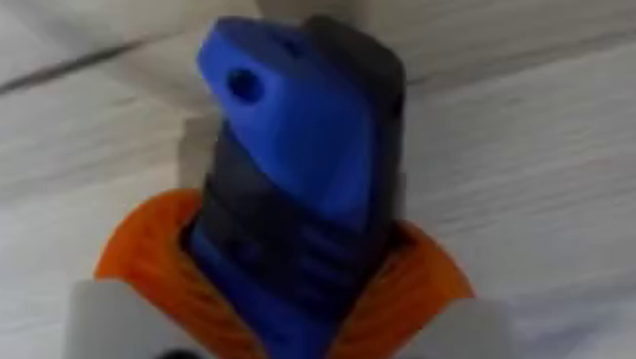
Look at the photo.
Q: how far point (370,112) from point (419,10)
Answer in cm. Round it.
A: Around 3 centimeters
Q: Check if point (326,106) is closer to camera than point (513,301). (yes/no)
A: Yes
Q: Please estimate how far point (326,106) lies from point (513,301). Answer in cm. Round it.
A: Around 10 centimeters
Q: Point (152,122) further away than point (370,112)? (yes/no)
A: Yes
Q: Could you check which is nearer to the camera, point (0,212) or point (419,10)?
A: Point (419,10)
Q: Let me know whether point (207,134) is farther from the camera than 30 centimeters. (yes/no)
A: No
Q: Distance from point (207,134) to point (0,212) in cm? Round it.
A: Around 7 centimeters
